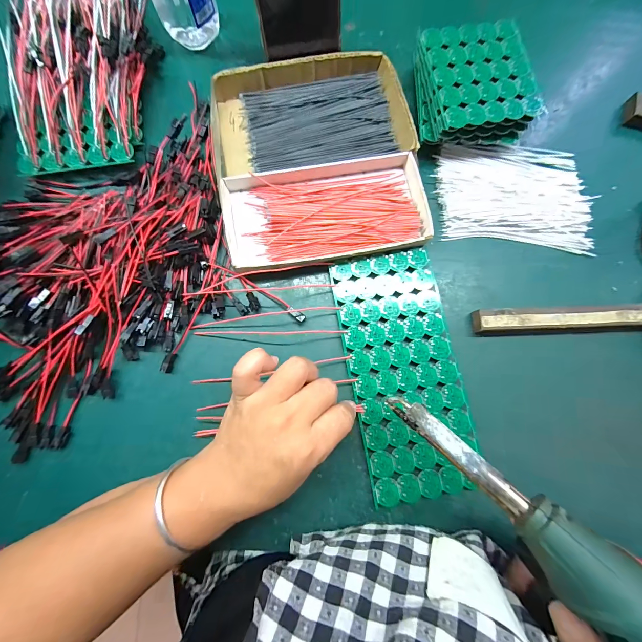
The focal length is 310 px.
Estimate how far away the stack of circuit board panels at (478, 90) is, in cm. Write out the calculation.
Opposite edges: (415, 101), (543, 101)
Physical span ≈ 12.7 cm
Span in the image = 543 − 415 = 128 px
Depth = focal length × physical span ÷ span in the image = 310 × 12.7 ÷ 128 = 30.8 cm
